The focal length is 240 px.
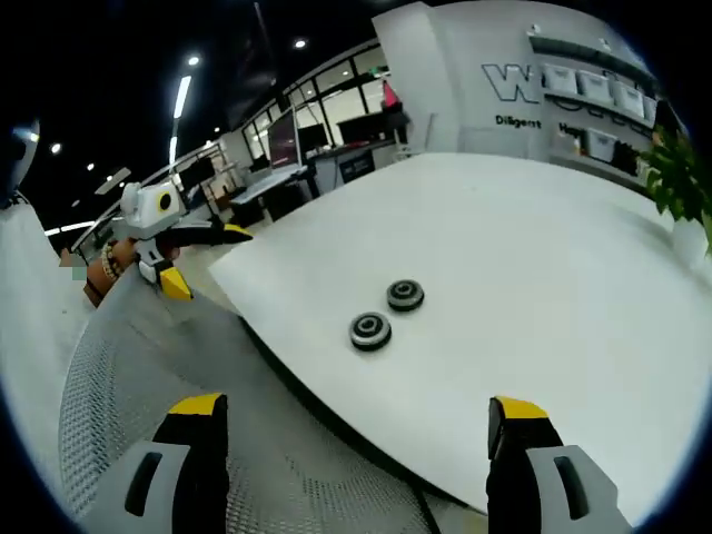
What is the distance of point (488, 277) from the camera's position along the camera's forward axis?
267mm

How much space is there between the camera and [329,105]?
306.4cm

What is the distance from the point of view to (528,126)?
1.475 m

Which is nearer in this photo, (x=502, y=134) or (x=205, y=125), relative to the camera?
(x=502, y=134)

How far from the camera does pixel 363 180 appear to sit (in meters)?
0.864

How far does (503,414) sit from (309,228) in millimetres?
566

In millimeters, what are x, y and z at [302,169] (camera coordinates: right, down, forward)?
(-193, -384, 715)

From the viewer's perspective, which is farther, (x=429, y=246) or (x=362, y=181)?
(x=362, y=181)

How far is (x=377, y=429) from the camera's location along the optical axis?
16.5 cm

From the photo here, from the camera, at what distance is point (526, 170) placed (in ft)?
1.936

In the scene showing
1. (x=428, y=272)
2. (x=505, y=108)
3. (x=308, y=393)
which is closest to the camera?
(x=308, y=393)

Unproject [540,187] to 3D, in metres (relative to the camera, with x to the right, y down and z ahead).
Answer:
(0.491, -0.260, 0.458)

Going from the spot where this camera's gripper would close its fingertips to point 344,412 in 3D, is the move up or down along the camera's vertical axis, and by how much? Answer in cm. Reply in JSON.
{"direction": "down", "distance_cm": 5.2}

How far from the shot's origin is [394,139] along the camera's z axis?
2.210 m

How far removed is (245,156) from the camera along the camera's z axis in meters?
4.257

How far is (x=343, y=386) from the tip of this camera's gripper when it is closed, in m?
0.091

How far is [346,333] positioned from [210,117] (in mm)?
4953

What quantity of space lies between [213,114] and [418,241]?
15.816ft

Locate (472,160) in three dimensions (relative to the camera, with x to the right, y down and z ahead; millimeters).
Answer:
(472, -510, 803)

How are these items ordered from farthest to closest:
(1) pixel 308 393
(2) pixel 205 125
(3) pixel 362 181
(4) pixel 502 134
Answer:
(2) pixel 205 125
(4) pixel 502 134
(3) pixel 362 181
(1) pixel 308 393

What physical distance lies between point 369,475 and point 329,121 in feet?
14.146

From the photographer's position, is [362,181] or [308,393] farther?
[362,181]

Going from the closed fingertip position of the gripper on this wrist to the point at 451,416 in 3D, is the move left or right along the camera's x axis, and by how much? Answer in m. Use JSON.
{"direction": "right", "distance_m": 0.070}

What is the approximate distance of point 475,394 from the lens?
163mm

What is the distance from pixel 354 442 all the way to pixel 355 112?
3.932 metres

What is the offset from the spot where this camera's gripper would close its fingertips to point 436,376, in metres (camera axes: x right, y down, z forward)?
(0.065, 0.021, 0.064)

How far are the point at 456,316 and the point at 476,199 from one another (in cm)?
36.3
